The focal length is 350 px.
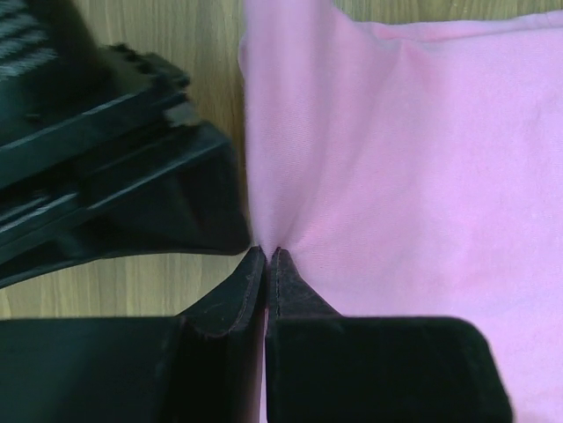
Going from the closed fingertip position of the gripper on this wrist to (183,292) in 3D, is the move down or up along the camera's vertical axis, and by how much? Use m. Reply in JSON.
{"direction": "down", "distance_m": 0.035}

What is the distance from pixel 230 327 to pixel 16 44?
0.10 meters

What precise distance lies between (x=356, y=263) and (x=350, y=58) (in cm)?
10.9

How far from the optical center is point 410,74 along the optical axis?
0.609 feet

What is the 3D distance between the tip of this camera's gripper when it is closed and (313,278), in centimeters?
5.1

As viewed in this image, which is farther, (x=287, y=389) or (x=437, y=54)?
(x=437, y=54)

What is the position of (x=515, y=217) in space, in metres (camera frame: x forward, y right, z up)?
(0.195, 0.133, 0.000)

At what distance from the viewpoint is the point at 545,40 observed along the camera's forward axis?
7.14 inches

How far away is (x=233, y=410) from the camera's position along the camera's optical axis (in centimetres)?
6.9

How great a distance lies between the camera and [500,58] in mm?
184

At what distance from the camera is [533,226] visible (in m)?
0.20

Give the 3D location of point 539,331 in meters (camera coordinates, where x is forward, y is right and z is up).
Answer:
(0.204, 0.153, -0.069)

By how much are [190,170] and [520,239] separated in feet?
0.61

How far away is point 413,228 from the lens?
0.644 feet

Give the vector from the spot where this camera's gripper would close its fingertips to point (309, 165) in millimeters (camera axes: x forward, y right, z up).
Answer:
(11, 18, 40)

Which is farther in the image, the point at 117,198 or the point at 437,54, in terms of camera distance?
the point at 437,54

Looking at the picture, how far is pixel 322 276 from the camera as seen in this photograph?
19.3cm

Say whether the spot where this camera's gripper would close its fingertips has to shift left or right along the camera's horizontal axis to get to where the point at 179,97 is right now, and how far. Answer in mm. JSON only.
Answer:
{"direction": "left", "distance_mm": 29}

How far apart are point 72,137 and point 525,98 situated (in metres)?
0.21

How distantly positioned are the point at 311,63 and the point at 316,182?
0.183ft

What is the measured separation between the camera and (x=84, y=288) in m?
0.24

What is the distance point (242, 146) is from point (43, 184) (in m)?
0.13

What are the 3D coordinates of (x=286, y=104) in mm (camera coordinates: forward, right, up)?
(147, 1, 48)

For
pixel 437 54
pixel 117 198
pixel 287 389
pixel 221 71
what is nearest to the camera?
pixel 287 389

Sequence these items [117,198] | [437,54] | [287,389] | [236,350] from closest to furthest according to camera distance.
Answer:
[287,389], [236,350], [117,198], [437,54]

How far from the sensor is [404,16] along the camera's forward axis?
195 mm

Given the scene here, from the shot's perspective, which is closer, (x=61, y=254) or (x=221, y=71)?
(x=61, y=254)
